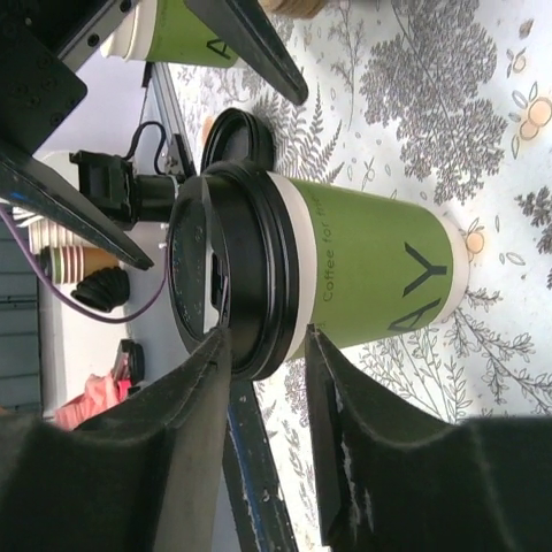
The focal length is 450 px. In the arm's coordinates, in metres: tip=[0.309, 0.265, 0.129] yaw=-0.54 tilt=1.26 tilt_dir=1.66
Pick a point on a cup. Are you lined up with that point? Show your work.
Cup: at (275, 253)
Going straight down, the gripper lands at: (288, 337)
Offset right in the image ≈ -0.002 m
Offset up in the image ≈ 0.028 m
Image right, in the arm's axes = (cos(yaw), sin(yaw)) = (cos(-0.54), sin(-0.54)) = (0.858, -0.514)
Image up, in the arm's axes = (-sin(yaw), cos(yaw)) = (0.514, 0.858)
Move = offset right × image right + offset up × image up = -0.002 × (0.858, -0.514) + 0.028 × (0.514, 0.858) = (0.013, 0.025) m
Goal = tip + move = (0.309, 0.265) + (0.013, 0.025) = (0.322, 0.290) m
Length of the move = √(0.013² + 0.025²) = 0.028 m
Lined up (within 0.02 m)? 0.028 ≥ 0.02, so no
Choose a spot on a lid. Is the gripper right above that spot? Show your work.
Lid: at (234, 275)
Going straight down, the gripper lands at: (288, 337)
Offset right in the image ≈ -0.006 m
Offset up in the image ≈ 0.021 m
Image right, in the arm's axes = (cos(yaw), sin(yaw)) = (cos(-0.54), sin(-0.54)) = (0.858, -0.514)
Image up, in the arm's axes = (-sin(yaw), cos(yaw)) = (0.514, 0.858)
Move = offset right × image right + offset up × image up = -0.006 × (0.858, -0.514) + 0.021 × (0.514, 0.858) = (0.006, 0.021) m
Goal = tip + move = (0.309, 0.265) + (0.006, 0.021) = (0.315, 0.286) m
Length of the move = √(0.006² + 0.021²) = 0.022 m
Lined up (within 0.02 m)? 0.022 ≥ 0.02, so no
